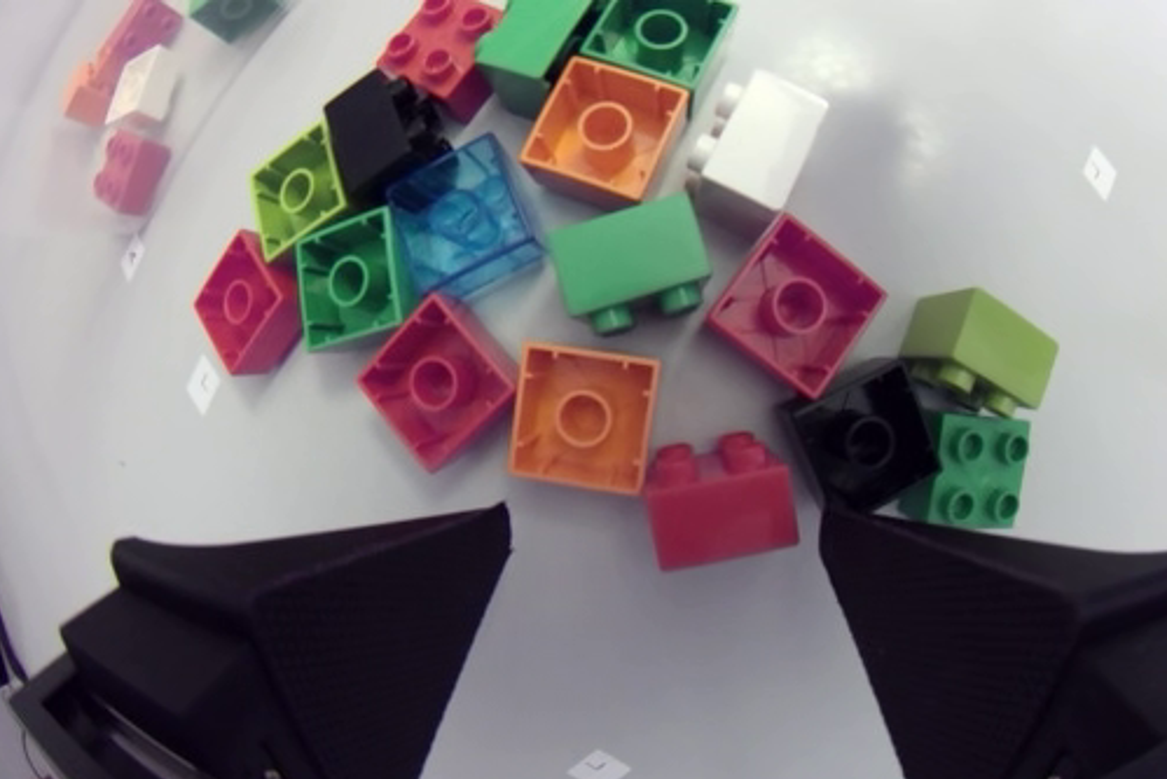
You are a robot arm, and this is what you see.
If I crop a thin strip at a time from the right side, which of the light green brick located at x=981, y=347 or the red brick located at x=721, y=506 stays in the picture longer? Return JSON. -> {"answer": "the red brick"}
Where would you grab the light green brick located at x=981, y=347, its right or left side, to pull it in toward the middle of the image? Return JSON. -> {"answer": "left"}
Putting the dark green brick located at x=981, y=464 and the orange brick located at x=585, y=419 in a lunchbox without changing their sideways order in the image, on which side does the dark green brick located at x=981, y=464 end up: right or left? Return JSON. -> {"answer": "right"}
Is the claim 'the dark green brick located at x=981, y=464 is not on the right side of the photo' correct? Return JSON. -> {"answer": "no"}
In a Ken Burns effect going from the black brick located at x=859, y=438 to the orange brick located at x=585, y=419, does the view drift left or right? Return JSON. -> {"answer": "left"}
